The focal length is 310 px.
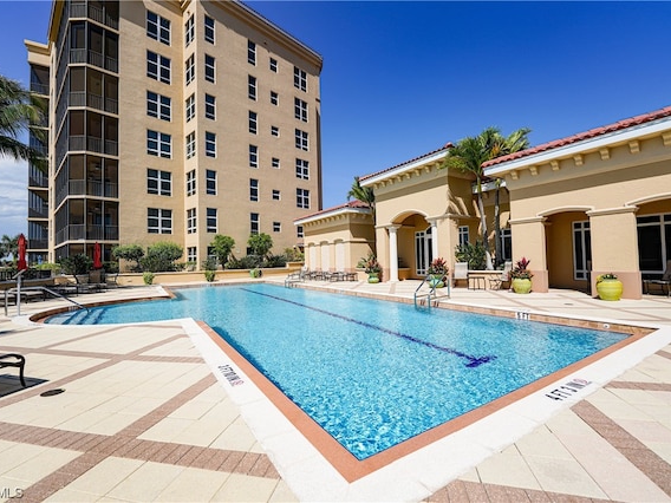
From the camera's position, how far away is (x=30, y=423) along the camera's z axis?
306cm

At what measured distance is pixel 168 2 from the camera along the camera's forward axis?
26.1 m

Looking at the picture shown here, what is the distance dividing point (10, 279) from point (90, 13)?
70.1 feet

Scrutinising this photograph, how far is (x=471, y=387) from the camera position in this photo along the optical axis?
4.82 metres

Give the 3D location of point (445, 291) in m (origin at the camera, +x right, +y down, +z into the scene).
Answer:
(4.82, 1.74, 13.89)

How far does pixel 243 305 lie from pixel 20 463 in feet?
37.1

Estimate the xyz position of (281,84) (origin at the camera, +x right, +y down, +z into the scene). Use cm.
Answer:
(-559, -1710, 3145)

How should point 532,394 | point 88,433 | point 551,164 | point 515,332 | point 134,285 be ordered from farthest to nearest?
1. point 134,285
2. point 551,164
3. point 515,332
4. point 532,394
5. point 88,433

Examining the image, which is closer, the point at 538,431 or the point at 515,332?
the point at 538,431

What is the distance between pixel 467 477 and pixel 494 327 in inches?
260

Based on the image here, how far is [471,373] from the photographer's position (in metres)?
5.36

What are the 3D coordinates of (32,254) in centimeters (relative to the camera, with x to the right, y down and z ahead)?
(-3489, 33, 3406)

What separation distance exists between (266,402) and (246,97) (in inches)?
1208

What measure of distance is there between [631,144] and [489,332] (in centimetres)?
775

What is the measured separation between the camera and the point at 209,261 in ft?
78.5

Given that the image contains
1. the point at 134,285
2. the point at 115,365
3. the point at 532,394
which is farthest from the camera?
the point at 134,285

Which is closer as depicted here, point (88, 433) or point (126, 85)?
point (88, 433)

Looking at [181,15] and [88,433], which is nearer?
[88,433]

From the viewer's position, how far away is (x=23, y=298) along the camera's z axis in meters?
12.9

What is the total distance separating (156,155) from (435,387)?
92.5 feet

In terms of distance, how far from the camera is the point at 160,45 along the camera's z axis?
25.7 metres

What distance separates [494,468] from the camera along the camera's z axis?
2410 millimetres

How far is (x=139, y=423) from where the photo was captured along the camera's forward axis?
9.99ft
